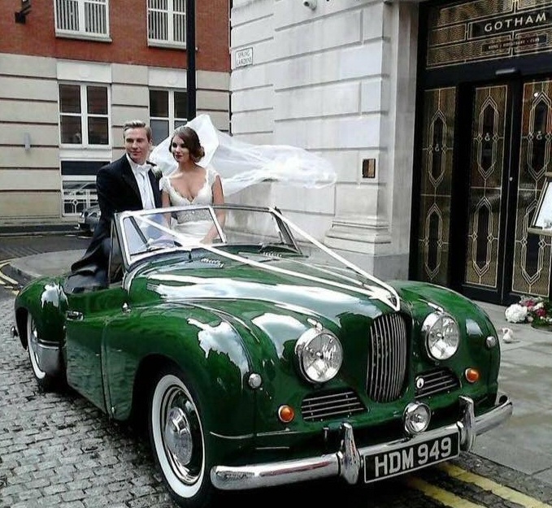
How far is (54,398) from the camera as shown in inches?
213

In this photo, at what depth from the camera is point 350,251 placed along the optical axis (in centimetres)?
966

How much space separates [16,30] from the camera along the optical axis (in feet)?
68.0

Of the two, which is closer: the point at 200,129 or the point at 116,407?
the point at 116,407

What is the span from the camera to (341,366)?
10.7 ft

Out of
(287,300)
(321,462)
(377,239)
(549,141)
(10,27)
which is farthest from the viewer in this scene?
(10,27)

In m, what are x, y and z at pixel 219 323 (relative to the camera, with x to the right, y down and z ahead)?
(-0.27, 0.34, 3.30)

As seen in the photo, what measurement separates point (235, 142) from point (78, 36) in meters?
15.7

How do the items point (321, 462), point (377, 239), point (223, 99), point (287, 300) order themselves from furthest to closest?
point (223, 99) > point (377, 239) > point (287, 300) > point (321, 462)

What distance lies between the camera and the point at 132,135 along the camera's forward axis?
5.36 m

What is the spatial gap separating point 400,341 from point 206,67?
872 inches

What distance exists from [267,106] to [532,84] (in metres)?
5.44

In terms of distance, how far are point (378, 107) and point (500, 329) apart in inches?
146

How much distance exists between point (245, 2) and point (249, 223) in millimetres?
9152

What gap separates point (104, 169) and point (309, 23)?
6.28 metres

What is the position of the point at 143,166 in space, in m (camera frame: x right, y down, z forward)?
(-1.08, -0.72, 5.53)

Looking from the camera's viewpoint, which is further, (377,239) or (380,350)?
(377,239)

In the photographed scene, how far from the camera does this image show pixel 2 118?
2061cm

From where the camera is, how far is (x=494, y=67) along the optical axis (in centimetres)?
839

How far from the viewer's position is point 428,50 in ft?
30.8

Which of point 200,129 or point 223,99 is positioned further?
point 223,99

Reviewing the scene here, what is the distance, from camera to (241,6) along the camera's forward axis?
43.0ft

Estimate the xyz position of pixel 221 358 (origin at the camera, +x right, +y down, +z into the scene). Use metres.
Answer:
(-0.25, 0.48, 3.12)
